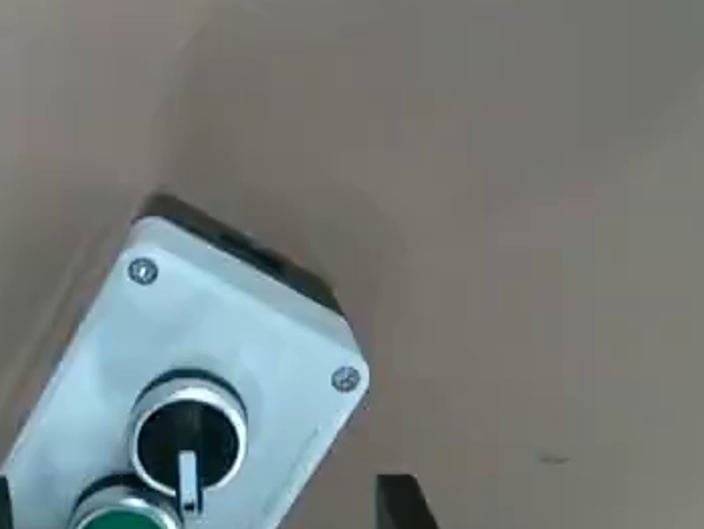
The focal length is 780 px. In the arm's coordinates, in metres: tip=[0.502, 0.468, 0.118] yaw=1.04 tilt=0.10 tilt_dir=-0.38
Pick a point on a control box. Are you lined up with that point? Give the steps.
Control box: pixel (210, 376)
Where the gripper would land: (205, 422)
Error right in the picture ≈ 0.001 m
Error up in the picture ≈ 0.008 m
Picture right, in the arm's axes = (cos(yaw), sin(yaw)) = (cos(1.04), sin(1.04)) = (0.506, 0.862)
Picture up, in the arm's axes = (-sin(yaw), cos(yaw)) = (-0.862, 0.506)
Move = error right × picture right + error up × picture up = 0.001 × (0.506, 0.862) + 0.008 × (-0.862, 0.506) = (-0.006, 0.005) m
Target = tip + move = (0.502, 0.468) + (-0.006, 0.005) = (0.496, 0.473) m
Length of the move = √((-0.006)² + 0.005²) = 0.008 m
Lined up (within 0.02 m)? 0.008 < 0.02, so yes
